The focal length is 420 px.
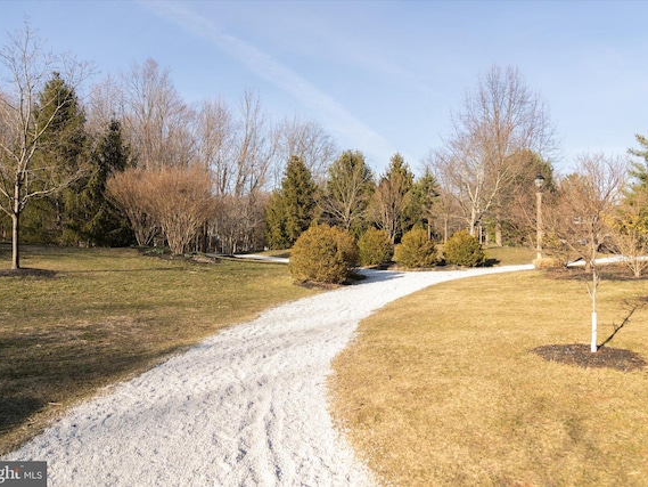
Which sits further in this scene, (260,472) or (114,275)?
(114,275)

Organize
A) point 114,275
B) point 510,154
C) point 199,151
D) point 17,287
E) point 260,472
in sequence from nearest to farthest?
point 260,472 → point 17,287 → point 114,275 → point 510,154 → point 199,151

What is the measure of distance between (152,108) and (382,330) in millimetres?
31817

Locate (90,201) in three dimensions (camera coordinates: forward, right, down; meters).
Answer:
(20.30, -11.17, -2.02)

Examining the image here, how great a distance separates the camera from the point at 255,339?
7021 millimetres

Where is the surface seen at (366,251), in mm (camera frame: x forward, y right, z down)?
(21085, 2137, 403)

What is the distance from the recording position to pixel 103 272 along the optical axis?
13186 mm

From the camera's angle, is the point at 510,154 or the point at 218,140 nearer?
the point at 510,154

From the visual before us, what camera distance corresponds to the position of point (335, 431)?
3647mm

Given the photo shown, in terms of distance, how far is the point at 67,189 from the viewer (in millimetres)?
20087

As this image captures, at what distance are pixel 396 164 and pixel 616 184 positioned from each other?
2457cm

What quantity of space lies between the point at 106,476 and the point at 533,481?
2.94 m

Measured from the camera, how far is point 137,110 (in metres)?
33.0

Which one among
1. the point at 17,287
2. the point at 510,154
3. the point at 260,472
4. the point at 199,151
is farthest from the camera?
the point at 199,151

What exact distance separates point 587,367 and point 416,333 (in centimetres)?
270

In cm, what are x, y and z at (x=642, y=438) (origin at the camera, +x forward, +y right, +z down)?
(323, 250, 153)

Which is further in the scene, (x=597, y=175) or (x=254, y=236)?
(x=254, y=236)

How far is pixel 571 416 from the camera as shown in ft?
11.9

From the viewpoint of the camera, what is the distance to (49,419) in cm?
388

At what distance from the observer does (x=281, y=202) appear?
34.0 m

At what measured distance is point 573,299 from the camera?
934 centimetres

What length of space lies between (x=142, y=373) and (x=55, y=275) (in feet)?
27.9

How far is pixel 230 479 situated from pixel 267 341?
156 inches
